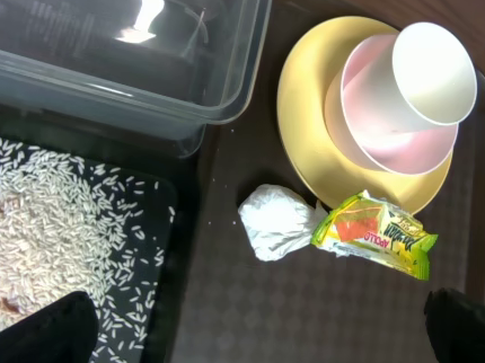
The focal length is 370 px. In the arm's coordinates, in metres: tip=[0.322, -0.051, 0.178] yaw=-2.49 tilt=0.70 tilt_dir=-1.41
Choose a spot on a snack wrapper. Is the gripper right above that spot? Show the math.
Snack wrapper: at (370, 230)
Spot straight below the gripper: (162, 261)
Gap right in the image ≈ 0.154 m
Gap up in the image ≈ 0.024 m
Image right, in the arm's axes = (cos(yaw), sin(yaw)) = (cos(-2.49), sin(-2.49)) = (-0.795, -0.606)
Image up, in the arm's axes = (-sin(yaw), cos(yaw)) = (0.606, -0.795)
Move = gap right × image right + gap up × image up = 0.154 × (-0.795, -0.606) + 0.024 × (0.606, -0.795) = (-0.108, -0.112) m
New position = tip + move = (0.322, -0.051) + (-0.108, -0.112) = (0.214, -0.163) m
Length of the move = √((-0.108)² + (-0.112)²) = 0.156 m
Lined up (within 0.02 m)? 0.156 ≥ 0.02, so no
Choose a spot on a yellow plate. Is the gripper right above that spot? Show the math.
Yellow plate: at (335, 178)
Spot straight below the gripper: (162, 261)
Gap right in the image ≈ 0.141 m
Gap up in the image ≈ 0.069 m
Image right, in the arm's axes = (cos(yaw), sin(yaw)) = (cos(-2.49), sin(-2.49)) = (-0.795, -0.606)
Image up, in the arm's axes = (-sin(yaw), cos(yaw)) = (0.606, -0.795)
Move = gap right × image right + gap up × image up = 0.141 × (-0.795, -0.606) + 0.069 × (0.606, -0.795) = (-0.070, -0.140) m
New position = tip + move = (0.322, -0.051) + (-0.070, -0.140) = (0.252, -0.191) m
Length of the move = √((-0.070)² + (-0.140)²) = 0.157 m
Lined up (within 0.02 m)? 0.157 ≥ 0.02, so no
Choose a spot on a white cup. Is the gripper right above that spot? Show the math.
White cup: at (432, 98)
Spot straight below the gripper: (162, 261)
Gap right in the image ≈ 0.178 m
Gap up in the image ≈ 0.121 m
Image right, in the arm's axes = (cos(yaw), sin(yaw)) = (cos(-2.49), sin(-2.49)) = (-0.795, -0.606)
Image up, in the arm's axes = (-sin(yaw), cos(yaw)) = (0.606, -0.795)
Move = gap right × image right + gap up × image up = 0.178 × (-0.795, -0.606) + 0.121 × (0.606, -0.795) = (-0.068, -0.204) m
New position = tip + move = (0.322, -0.051) + (-0.068, -0.204) = (0.254, -0.255) m
Length of the move = √((-0.068)² + (-0.204)²) = 0.215 m
Lined up (within 0.02 m)? 0.215 ≥ 0.02, so no
